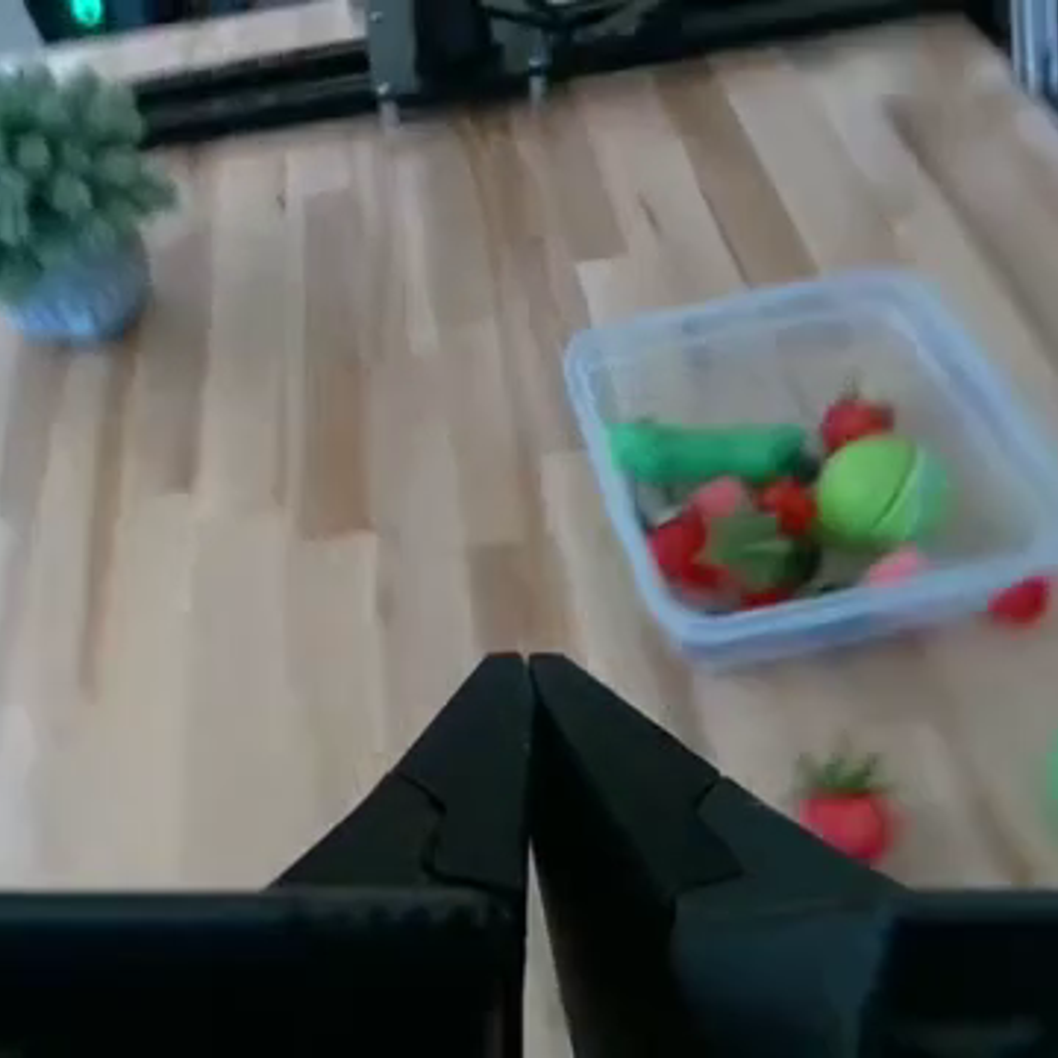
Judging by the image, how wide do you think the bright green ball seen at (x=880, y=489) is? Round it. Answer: The bright green ball seen at (x=880, y=489) is approximately 0.05 m in width.
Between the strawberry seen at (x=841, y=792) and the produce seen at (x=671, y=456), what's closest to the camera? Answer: Between the strawberry seen at (x=841, y=792) and the produce seen at (x=671, y=456), the one that comes first in depth is the strawberry.
